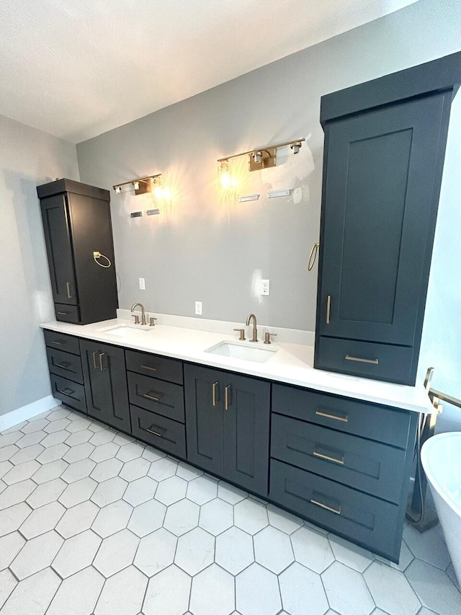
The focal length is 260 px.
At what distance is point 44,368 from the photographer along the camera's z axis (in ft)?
8.27

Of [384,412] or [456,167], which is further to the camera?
[456,167]

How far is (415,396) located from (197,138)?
2155 millimetres

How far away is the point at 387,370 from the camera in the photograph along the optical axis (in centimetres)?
118

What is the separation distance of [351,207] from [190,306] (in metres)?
1.47

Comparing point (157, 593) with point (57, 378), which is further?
point (57, 378)

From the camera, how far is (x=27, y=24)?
135 centimetres

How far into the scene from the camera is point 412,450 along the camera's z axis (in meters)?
1.05

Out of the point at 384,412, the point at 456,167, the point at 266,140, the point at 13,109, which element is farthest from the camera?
the point at 13,109

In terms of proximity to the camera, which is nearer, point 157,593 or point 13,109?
point 157,593

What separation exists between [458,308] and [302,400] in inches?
38.0

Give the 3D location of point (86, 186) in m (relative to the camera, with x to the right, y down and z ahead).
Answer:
(-1.30, -1.10, 2.32)

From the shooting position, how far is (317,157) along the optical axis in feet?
5.12

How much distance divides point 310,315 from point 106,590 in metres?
1.71

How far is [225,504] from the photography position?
5.03 feet

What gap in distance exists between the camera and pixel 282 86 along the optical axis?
1618mm

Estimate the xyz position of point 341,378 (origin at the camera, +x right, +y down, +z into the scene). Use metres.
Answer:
(0.54, 0.35, 1.24)

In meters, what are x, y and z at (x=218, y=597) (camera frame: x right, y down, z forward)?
(-0.05, 1.24, 1.10)

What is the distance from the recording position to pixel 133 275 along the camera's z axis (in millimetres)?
2545

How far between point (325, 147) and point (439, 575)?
203 centimetres

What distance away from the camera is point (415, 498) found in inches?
56.5

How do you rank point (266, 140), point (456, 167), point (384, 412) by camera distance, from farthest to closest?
1. point (266, 140)
2. point (456, 167)
3. point (384, 412)

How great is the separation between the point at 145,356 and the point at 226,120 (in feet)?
5.78
